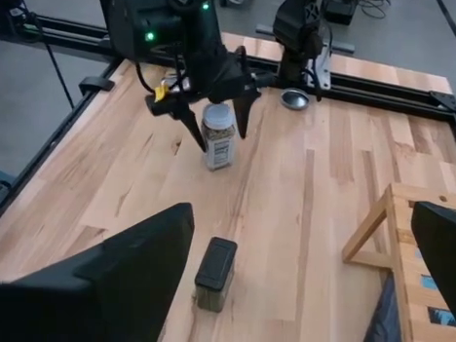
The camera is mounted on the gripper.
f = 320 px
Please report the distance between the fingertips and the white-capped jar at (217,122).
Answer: Roughly 36.0 cm
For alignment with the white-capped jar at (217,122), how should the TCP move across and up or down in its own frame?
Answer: 8.9 cm to the left / 4.6 cm down
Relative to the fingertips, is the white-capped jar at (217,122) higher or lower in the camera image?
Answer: Higher
